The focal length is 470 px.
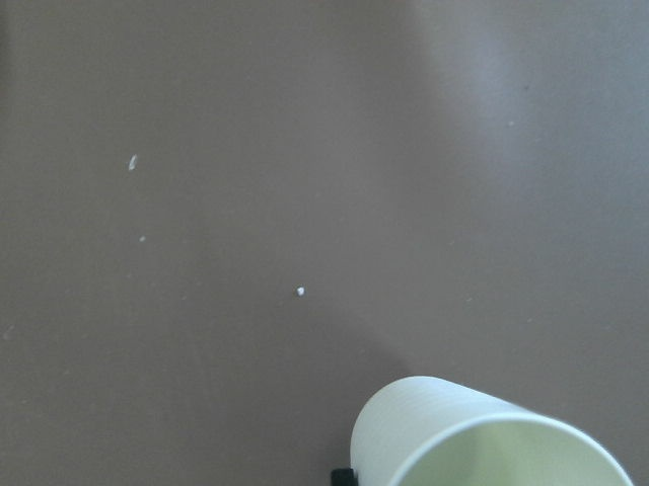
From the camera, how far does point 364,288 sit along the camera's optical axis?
0.739 feet

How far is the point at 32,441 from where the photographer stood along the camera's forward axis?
0.198 metres

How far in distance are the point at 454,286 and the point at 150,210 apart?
15.0cm

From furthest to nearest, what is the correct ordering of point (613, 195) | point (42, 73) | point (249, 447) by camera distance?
1. point (613, 195)
2. point (42, 73)
3. point (249, 447)

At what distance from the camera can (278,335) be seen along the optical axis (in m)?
0.217

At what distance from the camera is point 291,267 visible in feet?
0.733

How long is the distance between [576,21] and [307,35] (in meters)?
0.154

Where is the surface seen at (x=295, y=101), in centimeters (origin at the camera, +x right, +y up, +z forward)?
(-1.5, 7.3, 23.9)

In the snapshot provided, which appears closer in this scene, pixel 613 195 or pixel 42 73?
pixel 42 73

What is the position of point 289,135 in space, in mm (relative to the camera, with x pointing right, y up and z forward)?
(-18, 55, 235)

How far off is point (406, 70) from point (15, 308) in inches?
8.64

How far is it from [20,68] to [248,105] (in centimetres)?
11.0

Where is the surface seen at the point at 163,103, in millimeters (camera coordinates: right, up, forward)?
(-79, 70, 231)

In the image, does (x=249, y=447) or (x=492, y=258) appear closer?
(x=249, y=447)

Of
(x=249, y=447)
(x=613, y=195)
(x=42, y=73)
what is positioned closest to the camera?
(x=249, y=447)

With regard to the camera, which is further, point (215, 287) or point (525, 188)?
point (525, 188)

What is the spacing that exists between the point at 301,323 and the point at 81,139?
13.6cm

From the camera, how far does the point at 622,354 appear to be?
0.765 ft

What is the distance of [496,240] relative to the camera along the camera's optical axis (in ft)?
0.778

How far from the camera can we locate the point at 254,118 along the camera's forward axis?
0.770ft

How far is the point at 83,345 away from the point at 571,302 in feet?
0.759

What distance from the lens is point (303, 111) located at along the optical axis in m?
0.238

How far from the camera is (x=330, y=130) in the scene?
0.781 feet
